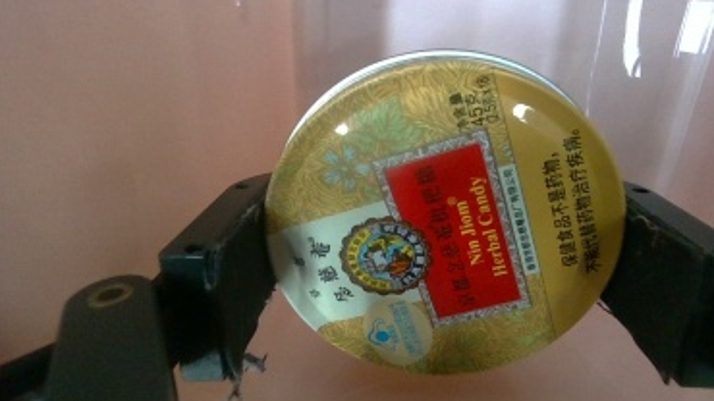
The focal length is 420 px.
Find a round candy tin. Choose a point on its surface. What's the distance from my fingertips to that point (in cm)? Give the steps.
Where the fingertips would meet: at (424, 205), depth ~ 11.2 cm
Round candy tin: at (446, 195), depth ~ 7.6 cm
Ahead = object depth - fingertip depth = 7.6 - 11.2 = -3.6 cm
Right of the fingertips ~ 0.1 cm
Down from the fingertips ~ -0.4 cm
Distance = sqrt(ahead**2 + right**2 + down**2) = sqrt((-3.6)**2 + 0.1**2 + (-0.4)**2) = 3.6 cm
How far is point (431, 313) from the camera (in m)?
0.084
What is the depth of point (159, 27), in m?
0.152
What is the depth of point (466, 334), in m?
0.085
